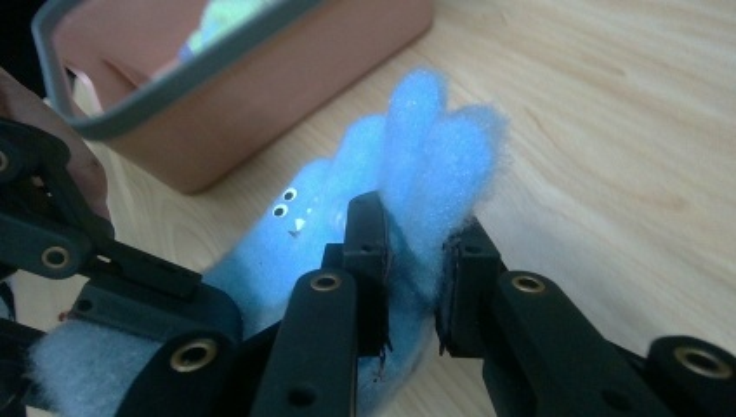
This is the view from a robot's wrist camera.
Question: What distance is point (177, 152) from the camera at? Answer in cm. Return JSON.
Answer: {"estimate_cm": 24.0}

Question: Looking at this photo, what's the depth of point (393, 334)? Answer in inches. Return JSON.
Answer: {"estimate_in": 3.3}

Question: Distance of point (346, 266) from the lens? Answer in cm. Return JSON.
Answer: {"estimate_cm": 7.4}

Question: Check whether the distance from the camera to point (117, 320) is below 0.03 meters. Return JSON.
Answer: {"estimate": false}

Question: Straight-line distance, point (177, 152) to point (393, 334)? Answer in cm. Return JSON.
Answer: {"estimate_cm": 21.1}

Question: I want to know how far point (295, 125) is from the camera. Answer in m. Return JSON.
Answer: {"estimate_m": 0.285}

